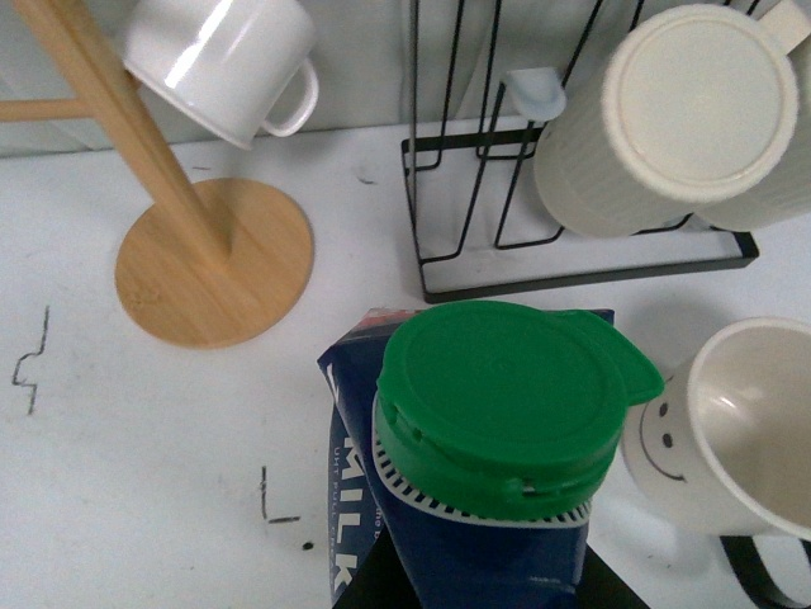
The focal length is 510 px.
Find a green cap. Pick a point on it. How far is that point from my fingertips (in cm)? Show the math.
Where the fingertips would meet: pixel (449, 419), depth ≈ 10.2 cm
Green cap: pixel (504, 399), depth ≈ 6.3 cm
Forward = object depth - fingertip depth = 6.3 - 10.2 = -3.9 cm
Right of the fingertips ≈ 0.4 cm
Down from the fingertips ≈ -1.1 cm
Distance = √(forward² + right² + down²) = √((-3.9)² + 0.4² + (-1.1)²) = 4.1 cm
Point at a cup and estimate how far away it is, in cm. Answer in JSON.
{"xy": [221, 60], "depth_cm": 20.9}
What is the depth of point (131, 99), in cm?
21.0
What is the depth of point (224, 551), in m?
0.26
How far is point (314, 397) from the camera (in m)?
0.30
